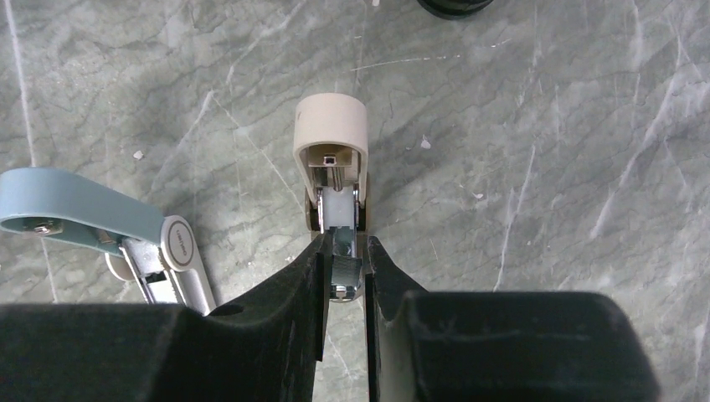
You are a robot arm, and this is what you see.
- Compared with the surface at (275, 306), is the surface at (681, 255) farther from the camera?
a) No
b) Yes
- b)
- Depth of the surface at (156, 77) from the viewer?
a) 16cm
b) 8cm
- a)
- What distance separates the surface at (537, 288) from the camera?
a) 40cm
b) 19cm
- b)
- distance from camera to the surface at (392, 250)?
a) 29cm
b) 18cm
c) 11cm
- b)
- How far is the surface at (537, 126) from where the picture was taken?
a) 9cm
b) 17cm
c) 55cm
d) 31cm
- b)
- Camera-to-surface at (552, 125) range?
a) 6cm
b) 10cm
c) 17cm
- c)
